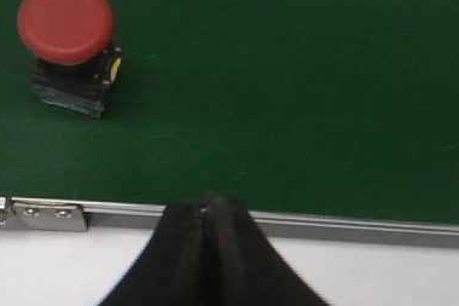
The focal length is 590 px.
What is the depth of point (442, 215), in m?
0.305
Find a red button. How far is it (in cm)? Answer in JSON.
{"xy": [67, 16], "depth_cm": 24.4}
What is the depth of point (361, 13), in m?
0.344
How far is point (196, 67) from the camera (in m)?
0.321
